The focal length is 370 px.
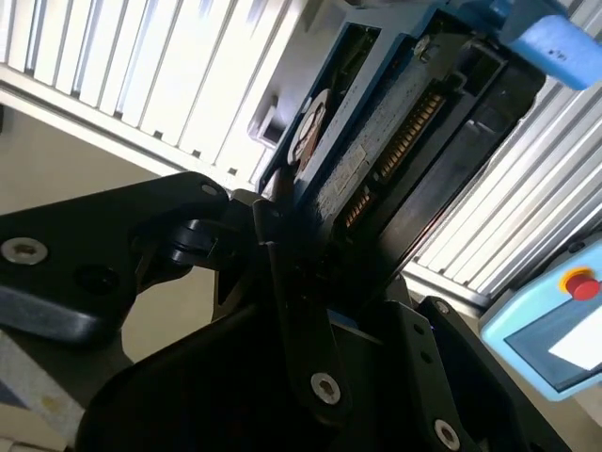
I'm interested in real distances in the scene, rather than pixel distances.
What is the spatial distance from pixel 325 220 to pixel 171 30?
0.285 meters

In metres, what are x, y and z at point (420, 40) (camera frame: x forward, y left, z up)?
(0.109, -0.036, 0.054)

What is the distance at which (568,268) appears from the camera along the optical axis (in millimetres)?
403

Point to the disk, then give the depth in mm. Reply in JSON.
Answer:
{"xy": [376, 141], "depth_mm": 111}

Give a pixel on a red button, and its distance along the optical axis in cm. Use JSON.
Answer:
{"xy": [584, 287], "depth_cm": 39.4}

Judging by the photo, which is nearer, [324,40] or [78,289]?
[78,289]

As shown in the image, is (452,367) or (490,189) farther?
(490,189)

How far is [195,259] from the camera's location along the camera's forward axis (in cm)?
10.5

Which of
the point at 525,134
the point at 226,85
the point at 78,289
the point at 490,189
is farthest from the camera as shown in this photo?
the point at 490,189

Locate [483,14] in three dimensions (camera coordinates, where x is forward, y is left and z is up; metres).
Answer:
(0.095, -0.048, 0.054)

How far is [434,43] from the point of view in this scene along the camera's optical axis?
0.102m

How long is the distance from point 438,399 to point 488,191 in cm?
37.1

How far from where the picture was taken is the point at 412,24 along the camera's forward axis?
0.109 m

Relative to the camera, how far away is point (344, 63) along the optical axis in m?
0.169

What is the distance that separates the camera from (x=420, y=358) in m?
0.087

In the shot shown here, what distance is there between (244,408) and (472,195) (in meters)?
0.393

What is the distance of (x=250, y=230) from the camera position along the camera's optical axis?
0.381 feet

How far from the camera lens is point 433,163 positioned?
0.098 metres

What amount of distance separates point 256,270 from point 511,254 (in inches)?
17.02
